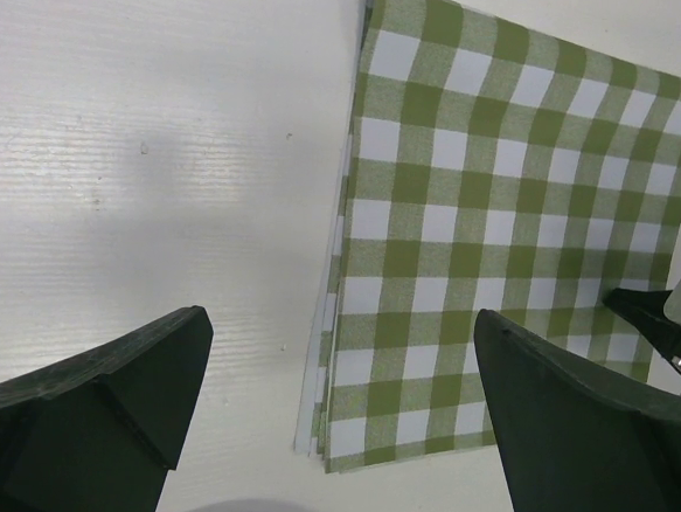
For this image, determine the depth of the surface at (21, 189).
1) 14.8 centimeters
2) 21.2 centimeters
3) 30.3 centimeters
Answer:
2)
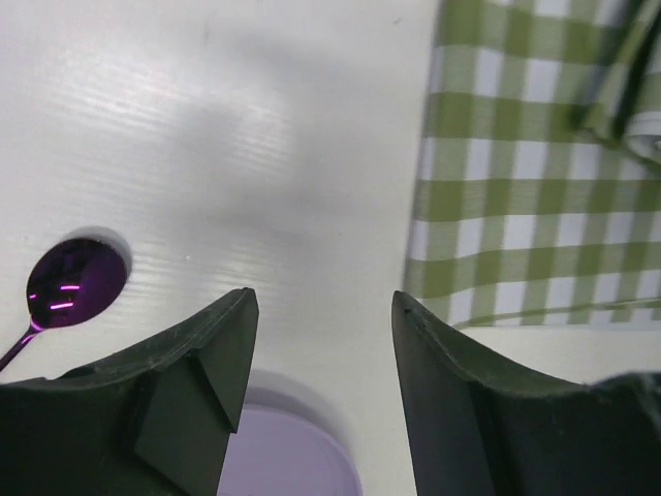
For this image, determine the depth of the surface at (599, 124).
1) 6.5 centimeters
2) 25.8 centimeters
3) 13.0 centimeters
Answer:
2)
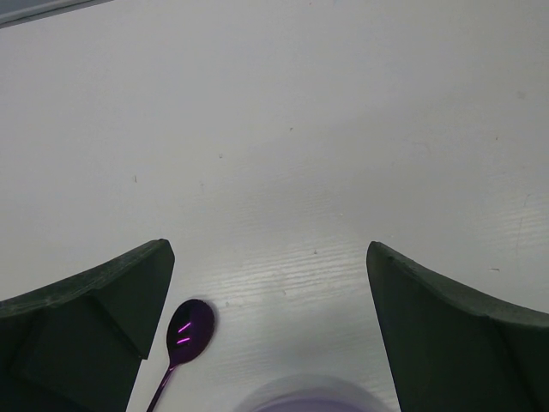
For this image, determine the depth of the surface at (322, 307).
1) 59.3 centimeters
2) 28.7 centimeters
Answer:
2)
